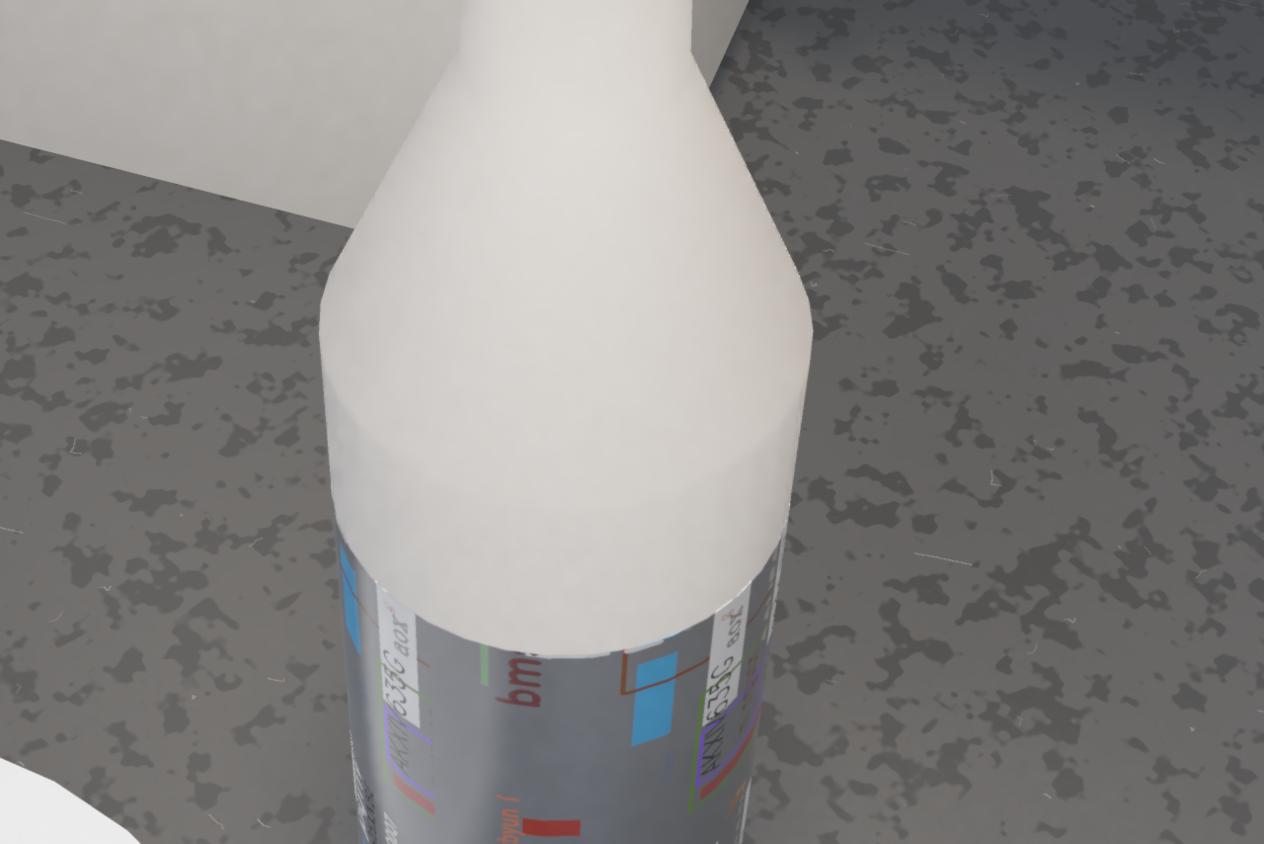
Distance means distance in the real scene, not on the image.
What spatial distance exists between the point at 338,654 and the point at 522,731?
0.572ft

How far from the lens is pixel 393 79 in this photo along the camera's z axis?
60.3 centimetres

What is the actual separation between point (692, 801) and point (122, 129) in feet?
1.021

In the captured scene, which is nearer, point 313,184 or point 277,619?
point 277,619

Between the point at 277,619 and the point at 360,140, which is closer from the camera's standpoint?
the point at 277,619

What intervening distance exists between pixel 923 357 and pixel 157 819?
0.232 meters

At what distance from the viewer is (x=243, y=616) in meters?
0.558

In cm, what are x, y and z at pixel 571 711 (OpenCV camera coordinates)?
(-1.0, 4.6, 38.0)

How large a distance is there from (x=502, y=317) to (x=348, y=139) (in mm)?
303

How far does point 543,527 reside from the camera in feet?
1.136

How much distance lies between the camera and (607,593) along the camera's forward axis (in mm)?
359

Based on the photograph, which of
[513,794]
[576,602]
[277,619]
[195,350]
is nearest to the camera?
[576,602]

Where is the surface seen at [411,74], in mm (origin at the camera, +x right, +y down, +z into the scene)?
(-56, -87, 600)

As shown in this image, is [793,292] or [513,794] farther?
[513,794]

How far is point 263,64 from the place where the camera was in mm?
614

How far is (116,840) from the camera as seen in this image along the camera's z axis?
0.499 metres

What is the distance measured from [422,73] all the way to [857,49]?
0.163 metres

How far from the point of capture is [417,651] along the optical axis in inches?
14.99

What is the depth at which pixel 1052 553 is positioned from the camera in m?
0.581

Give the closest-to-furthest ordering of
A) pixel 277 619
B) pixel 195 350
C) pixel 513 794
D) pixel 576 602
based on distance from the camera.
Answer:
pixel 576 602
pixel 513 794
pixel 277 619
pixel 195 350

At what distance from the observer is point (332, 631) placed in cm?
55.7

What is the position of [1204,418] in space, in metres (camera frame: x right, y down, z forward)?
(0.147, -0.001, 0.613)

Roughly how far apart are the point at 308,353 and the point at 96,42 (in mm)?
100
